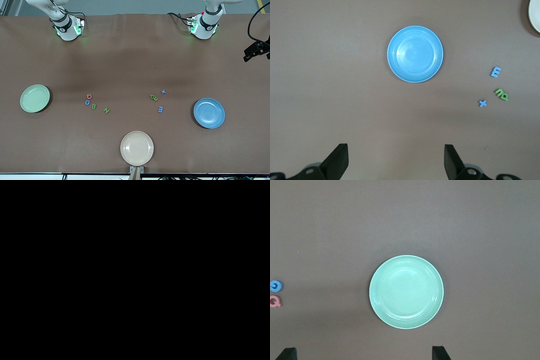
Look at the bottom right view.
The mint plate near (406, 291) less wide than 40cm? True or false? True
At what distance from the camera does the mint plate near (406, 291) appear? Maybe 62.0cm.
